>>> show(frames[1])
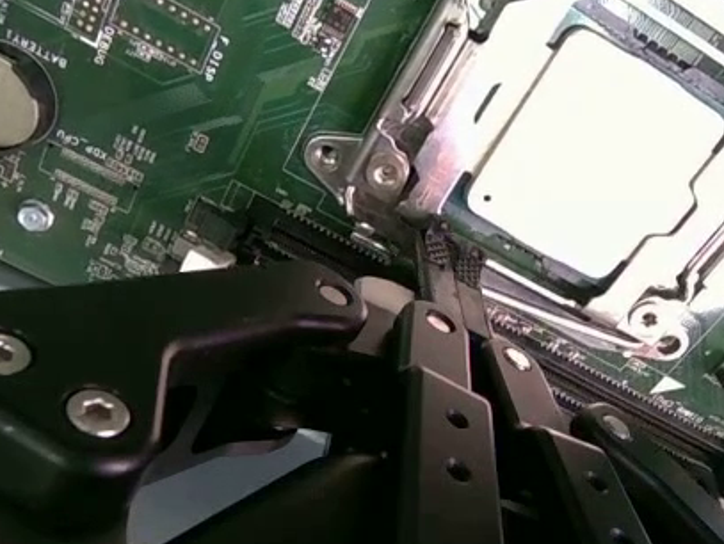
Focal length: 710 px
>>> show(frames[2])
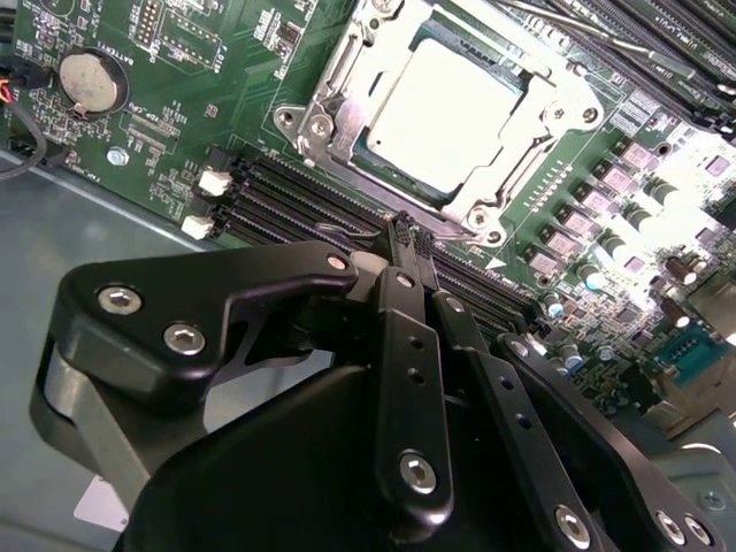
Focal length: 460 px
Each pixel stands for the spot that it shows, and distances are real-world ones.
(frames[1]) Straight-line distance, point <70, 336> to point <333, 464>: 35 mm.
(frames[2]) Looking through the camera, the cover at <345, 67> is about 152 mm away.
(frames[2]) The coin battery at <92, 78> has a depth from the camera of 158 mm.
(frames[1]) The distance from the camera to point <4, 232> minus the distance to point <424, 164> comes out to 23 mm.
